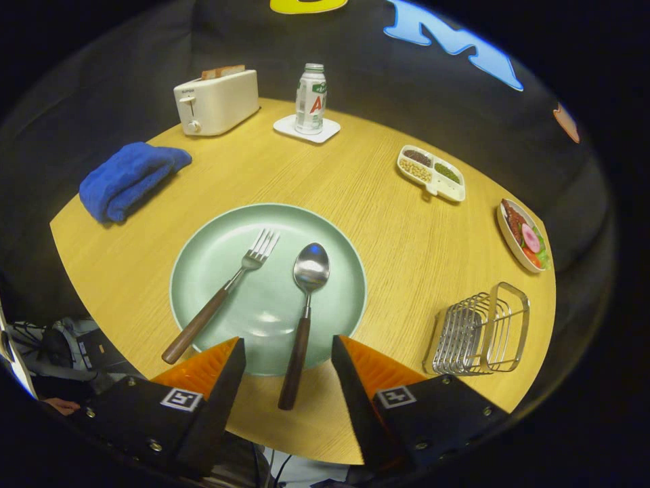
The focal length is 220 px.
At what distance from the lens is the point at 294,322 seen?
0.662 feet

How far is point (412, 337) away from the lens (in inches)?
8.33

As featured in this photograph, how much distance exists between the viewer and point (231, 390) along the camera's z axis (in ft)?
0.298

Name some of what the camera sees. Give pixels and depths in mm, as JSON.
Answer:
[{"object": "spoon", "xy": [305, 312], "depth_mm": 206}, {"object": "plate", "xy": [204, 271], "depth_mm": 212}]

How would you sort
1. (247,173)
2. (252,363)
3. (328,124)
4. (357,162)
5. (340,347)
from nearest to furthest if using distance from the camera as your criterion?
(340,347)
(252,363)
(247,173)
(357,162)
(328,124)

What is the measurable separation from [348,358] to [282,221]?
0.639 ft

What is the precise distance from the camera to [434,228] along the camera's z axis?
1.041 feet

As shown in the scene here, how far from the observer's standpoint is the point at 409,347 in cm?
20.4

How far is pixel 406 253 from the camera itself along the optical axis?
280mm

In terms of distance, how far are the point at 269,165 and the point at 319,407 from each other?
0.402m

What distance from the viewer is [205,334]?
17.0 cm

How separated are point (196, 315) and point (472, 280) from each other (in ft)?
1.142

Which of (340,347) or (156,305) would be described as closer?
(340,347)

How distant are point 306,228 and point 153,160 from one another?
0.264 m

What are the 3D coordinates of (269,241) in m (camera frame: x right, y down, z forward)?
(-0.063, -0.003, 0.250)

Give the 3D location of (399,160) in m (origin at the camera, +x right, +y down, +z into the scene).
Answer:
(0.150, -0.185, 0.392)

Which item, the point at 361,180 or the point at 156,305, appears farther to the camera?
the point at 361,180

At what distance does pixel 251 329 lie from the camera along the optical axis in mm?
189
